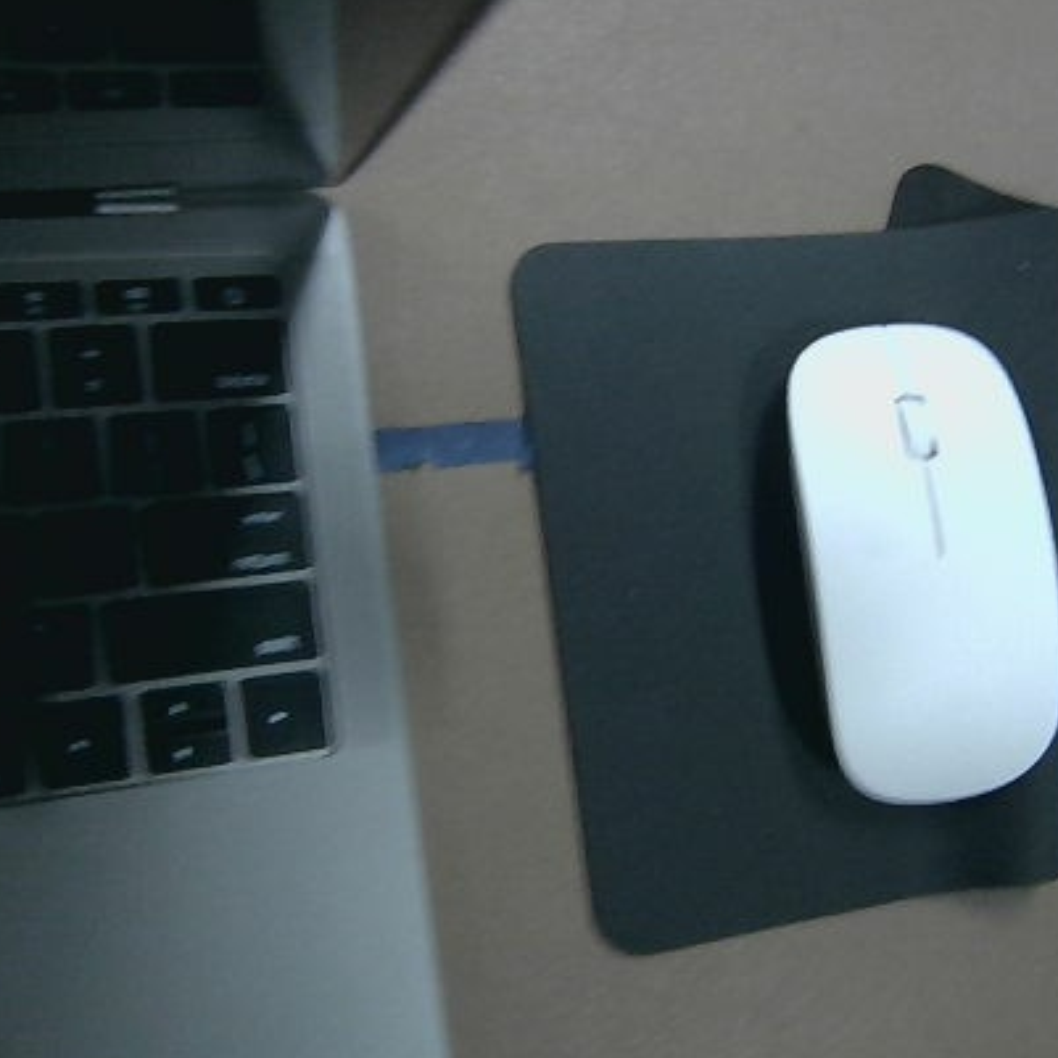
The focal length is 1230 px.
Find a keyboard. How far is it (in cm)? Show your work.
Pixel: (48, 502)
Opposite edges: (40, 281), (61, 793)
Span in the image = √((61 − 40)² + (793 − 281)²) = 512 px
Real span ≈ 10.0 cm
Depth = focal length × real span / span in the image = 1230 × 10.0 / 512 = 24.0 cm
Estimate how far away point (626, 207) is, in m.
0.292
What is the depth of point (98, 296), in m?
0.246
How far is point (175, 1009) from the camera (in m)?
0.240
